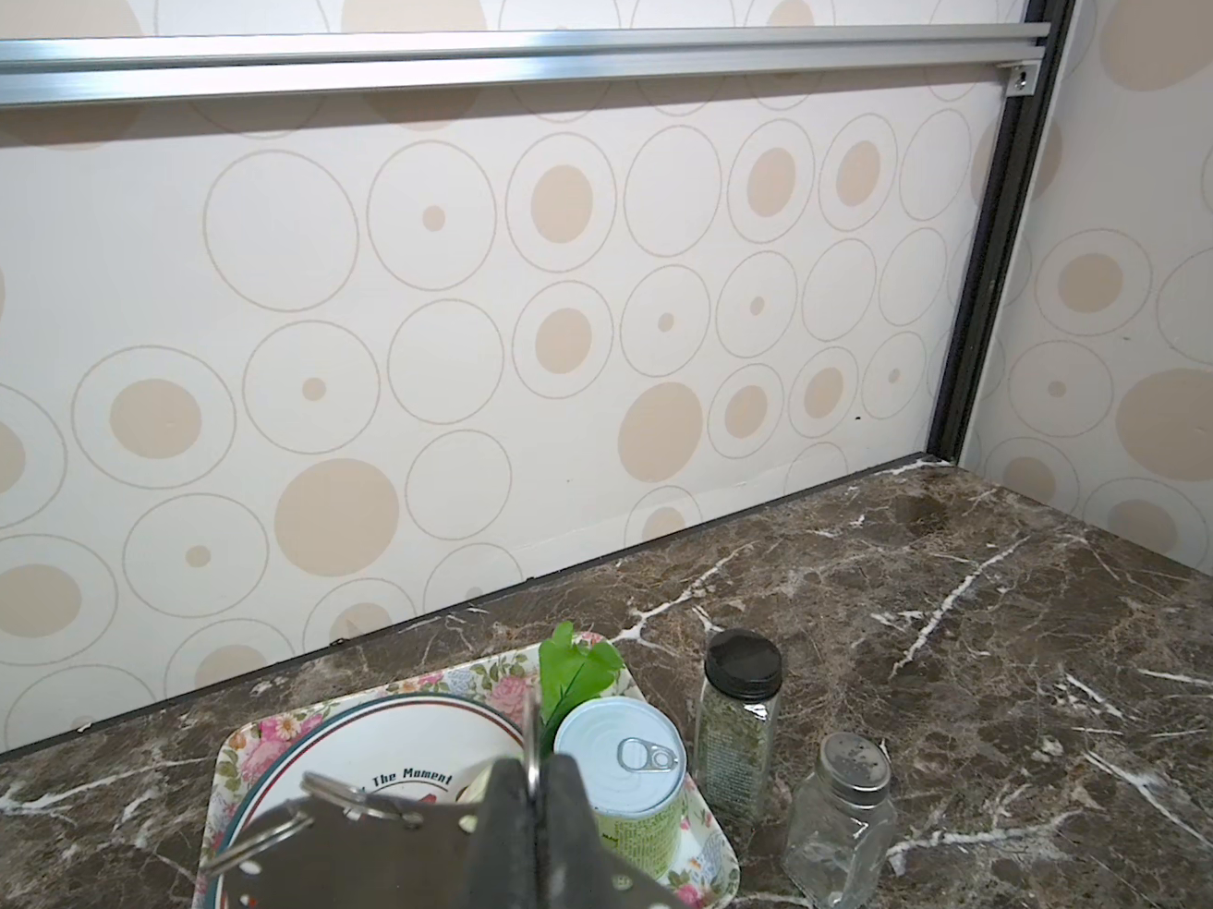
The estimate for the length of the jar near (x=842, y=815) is 4 inches.
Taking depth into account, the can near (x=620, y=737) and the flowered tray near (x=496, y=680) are 6 inches apart.
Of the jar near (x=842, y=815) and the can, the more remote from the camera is the can.
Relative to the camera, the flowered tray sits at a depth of 19 inches.
